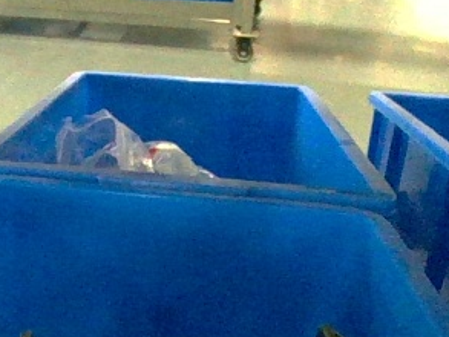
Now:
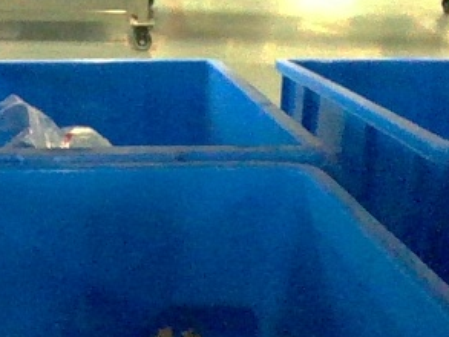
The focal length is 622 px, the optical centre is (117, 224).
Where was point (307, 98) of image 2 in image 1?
[396, 136]
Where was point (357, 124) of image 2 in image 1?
[441, 170]
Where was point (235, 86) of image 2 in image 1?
[321, 120]
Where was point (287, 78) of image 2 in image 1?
[379, 113]
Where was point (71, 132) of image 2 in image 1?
[155, 147]
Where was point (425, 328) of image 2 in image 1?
out of view
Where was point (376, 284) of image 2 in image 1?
out of view
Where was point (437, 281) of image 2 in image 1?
out of view
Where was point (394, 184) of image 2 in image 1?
out of view
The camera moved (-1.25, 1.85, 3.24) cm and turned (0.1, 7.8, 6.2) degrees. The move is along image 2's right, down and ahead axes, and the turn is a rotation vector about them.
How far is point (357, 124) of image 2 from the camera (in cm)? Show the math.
Same point in image 1: (441, 170)
Lens distortion: small
With the camera's turn undone = (441, 170) rotated by (-0.1, -7.8, -6.2) degrees = (333, 146)
Disparity in x = 333 − 357 = -24 px
Pixels from centre = 333 − 117 = 216 px
Depth = (focal length × move right − pixels from centre × move ahead) ÷ disparity = (622 × (-1.25) − 216 × 3.24) ÷ (-24) = (-777.5 − 699.84) ÷ (-24) = -1477.34 ÷ (-24) = 61.6 cm
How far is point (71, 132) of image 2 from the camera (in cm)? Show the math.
Same point in image 1: (155, 147)
Lens distortion: small
With the camera's turn undone = (155, 147) rotated by (-0.1, -7.8, -6.2) degrees = (62, 149)
Disparity in y = 149 − 132 = 17 px
Pixels from centre = 149 − 224 = -75 px
Depth = (focal length × move down − pixels from centre × move ahead) ÷ disparity = (622 × 1.85 − (-75) × 3.24) ÷ 17 = (1150.7 − (-243)) ÷ 17 = 1393.7 ÷ 17 = 82.0 cm
